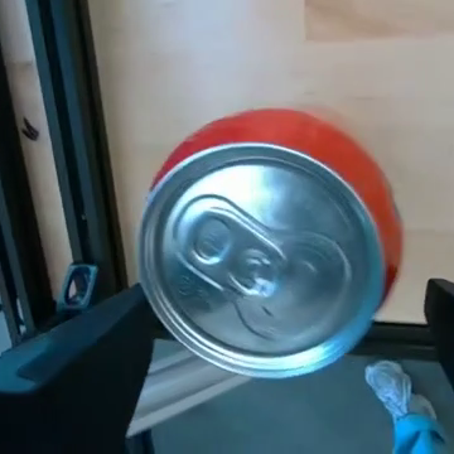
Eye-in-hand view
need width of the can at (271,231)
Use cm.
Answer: 5.7 centimeters.
